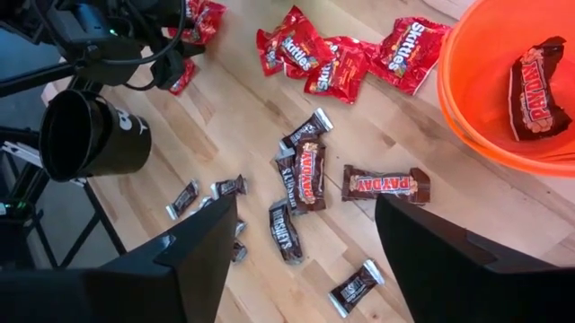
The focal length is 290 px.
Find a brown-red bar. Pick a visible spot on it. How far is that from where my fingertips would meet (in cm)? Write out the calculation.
Where the fingertips would meet: pixel (314, 208), depth ≈ 10.9 cm
Brown-red bar: pixel (535, 77), depth ≈ 25.9 cm
Ahead = object depth - fingertip depth = 25.9 - 10.9 = 15.0 cm
Right of the fingertips ≈ 21.4 cm
Down from the fingertips ≈ -9.2 cm
Distance = sqrt(ahead^2 + right^2 + down^2) = sqrt(15.0^2 + 21.4^2 + (-9.2)^2) = 27.7 cm
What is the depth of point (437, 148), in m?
0.318
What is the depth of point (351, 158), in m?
0.360
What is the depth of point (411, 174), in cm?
31.4
